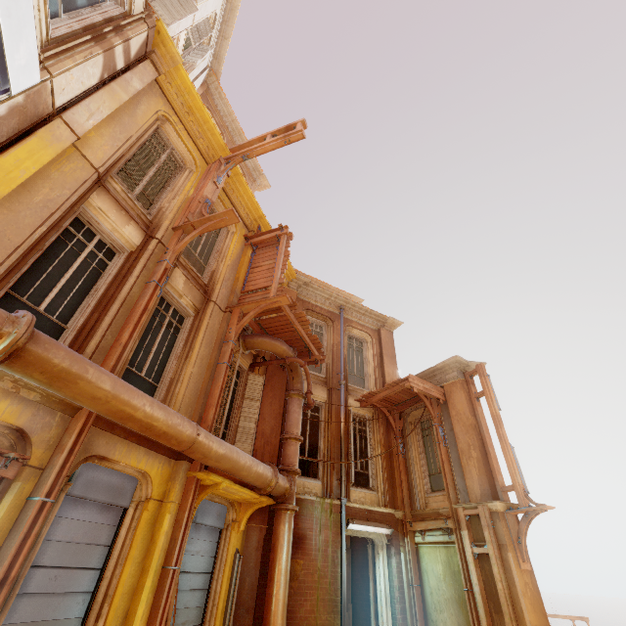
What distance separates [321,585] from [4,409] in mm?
8525

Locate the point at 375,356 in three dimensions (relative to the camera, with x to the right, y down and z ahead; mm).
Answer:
(2874, 2014, 14484)

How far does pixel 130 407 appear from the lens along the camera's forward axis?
4.43m

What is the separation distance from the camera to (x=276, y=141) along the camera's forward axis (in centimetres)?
913

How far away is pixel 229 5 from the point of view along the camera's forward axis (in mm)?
12789

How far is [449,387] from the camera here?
37.3 ft

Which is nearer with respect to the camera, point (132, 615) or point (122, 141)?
point (132, 615)

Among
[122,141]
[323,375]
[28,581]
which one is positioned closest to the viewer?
[28,581]

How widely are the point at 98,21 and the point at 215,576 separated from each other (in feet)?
38.0

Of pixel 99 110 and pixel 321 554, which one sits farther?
pixel 321 554

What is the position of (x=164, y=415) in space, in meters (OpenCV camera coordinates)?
(-2.34, 1.61, 4.94)

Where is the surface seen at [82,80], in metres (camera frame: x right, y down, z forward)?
(-4.15, -4.19, 5.64)

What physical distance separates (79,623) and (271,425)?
19.2 ft

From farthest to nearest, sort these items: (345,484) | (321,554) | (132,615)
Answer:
(345,484) > (321,554) > (132,615)

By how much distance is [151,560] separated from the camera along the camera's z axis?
532 centimetres

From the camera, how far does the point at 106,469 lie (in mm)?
5191

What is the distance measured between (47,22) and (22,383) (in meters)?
5.30

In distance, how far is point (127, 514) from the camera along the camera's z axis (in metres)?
5.42

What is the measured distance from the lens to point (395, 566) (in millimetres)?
9820

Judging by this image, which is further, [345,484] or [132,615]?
[345,484]

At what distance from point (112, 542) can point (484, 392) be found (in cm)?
1033

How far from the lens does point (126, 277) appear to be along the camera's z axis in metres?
6.29

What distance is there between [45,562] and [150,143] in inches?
343
